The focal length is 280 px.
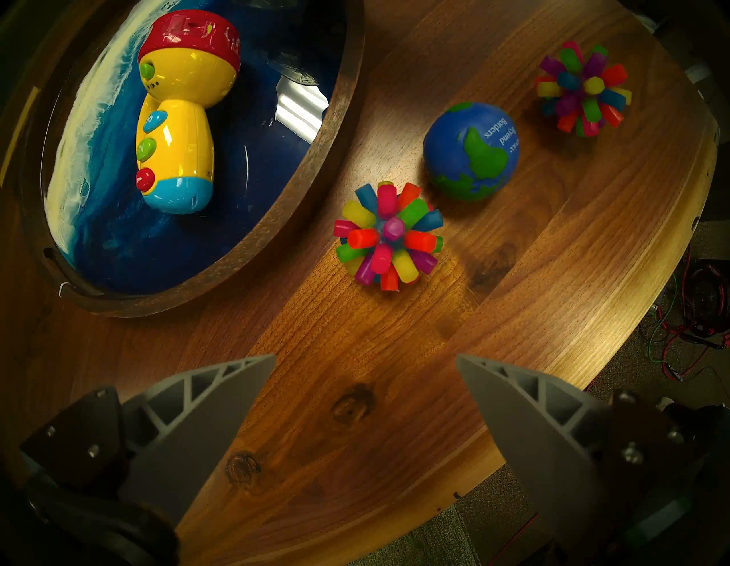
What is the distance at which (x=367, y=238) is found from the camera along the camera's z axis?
0.534ft

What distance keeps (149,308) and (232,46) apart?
20.6 cm

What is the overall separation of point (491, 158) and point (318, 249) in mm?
144

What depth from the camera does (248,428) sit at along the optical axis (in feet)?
0.835

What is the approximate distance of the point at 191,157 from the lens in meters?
0.175

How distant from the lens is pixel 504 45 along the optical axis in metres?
0.199

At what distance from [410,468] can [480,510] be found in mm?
1216

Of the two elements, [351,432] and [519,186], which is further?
[351,432]

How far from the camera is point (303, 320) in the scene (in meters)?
0.239

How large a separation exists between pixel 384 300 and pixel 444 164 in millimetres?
114

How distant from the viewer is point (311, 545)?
26.5 centimetres

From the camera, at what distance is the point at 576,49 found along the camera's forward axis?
14.5 cm

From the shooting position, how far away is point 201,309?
0.807ft

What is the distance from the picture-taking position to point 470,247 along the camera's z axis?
0.221m

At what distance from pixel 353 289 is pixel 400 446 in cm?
15.0

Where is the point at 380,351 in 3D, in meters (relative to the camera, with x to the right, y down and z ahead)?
(0.014, 0.057, 0.236)

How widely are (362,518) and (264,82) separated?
0.421 m

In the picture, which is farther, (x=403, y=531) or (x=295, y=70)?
(x=403, y=531)

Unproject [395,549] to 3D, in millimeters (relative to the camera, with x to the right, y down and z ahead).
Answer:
(35, 294, 261)

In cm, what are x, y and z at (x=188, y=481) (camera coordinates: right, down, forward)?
(-4.8, 5.4, 6.5)
